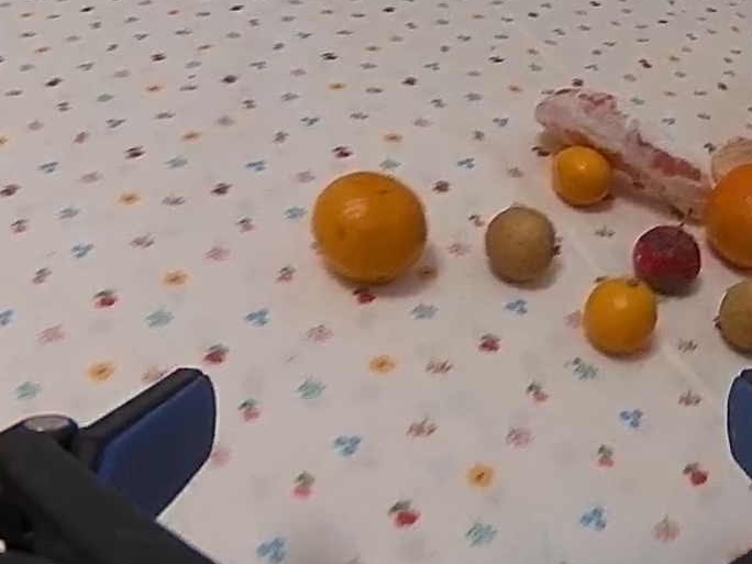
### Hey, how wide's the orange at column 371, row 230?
3.8 cm

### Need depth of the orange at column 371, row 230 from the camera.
26.5 cm

